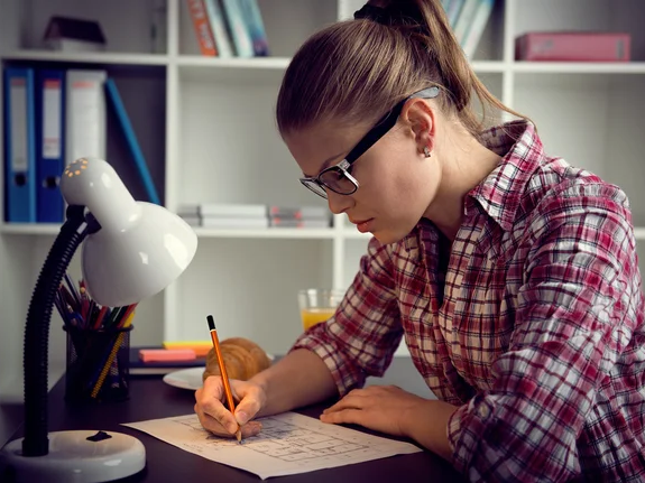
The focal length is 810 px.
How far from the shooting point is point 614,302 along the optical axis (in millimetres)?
886

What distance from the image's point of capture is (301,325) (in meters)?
2.68

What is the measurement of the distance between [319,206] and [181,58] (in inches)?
23.9

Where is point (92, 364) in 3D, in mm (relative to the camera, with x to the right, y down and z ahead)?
(-330, 177, 1158)

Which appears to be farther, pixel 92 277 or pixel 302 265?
pixel 302 265

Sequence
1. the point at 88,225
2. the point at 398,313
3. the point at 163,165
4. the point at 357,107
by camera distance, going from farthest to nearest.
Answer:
the point at 163,165 → the point at 398,313 → the point at 357,107 → the point at 88,225

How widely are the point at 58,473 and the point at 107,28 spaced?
2021mm

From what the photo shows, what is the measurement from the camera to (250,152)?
2.63 meters

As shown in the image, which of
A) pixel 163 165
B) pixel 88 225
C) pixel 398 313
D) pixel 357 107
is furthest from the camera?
pixel 163 165

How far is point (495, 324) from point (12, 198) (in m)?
1.68

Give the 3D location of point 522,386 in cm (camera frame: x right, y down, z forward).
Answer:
(21, 15, 83)

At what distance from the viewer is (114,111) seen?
2431 mm

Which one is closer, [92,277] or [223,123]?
[92,277]

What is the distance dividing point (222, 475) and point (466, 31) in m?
1.82

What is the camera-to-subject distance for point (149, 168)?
8.50 feet

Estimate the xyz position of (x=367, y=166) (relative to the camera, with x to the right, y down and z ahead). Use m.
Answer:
(0.06, -0.10, 1.07)

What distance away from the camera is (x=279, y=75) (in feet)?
7.98

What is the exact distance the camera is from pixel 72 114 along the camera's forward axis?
2.29 metres

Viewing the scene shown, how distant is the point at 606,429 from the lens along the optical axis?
3.13ft

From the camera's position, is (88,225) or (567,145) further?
(567,145)

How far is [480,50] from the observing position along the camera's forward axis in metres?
2.33

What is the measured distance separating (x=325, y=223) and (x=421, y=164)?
1.30 metres

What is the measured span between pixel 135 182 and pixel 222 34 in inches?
22.0
